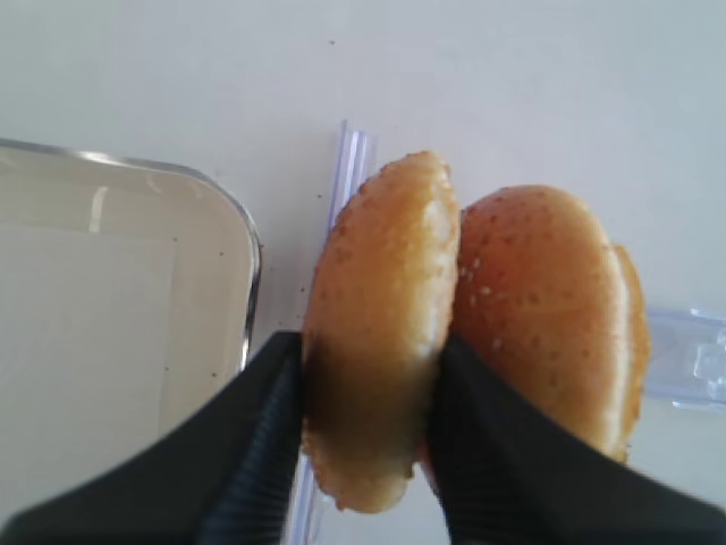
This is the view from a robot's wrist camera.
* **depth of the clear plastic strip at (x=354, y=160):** 195mm
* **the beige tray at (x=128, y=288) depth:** 192mm
